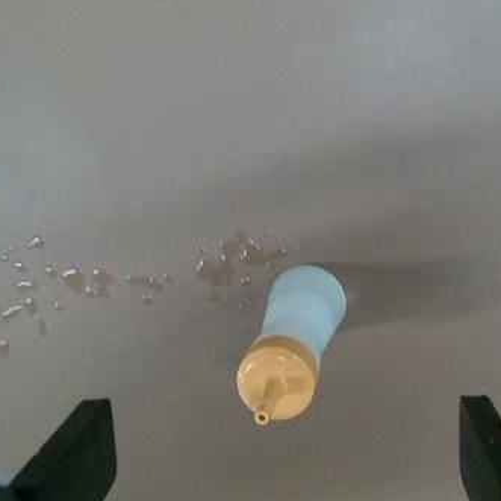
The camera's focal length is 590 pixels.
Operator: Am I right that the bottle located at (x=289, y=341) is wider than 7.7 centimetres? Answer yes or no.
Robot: No.
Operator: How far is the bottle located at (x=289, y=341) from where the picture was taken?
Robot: Approx. 40.2 centimetres.
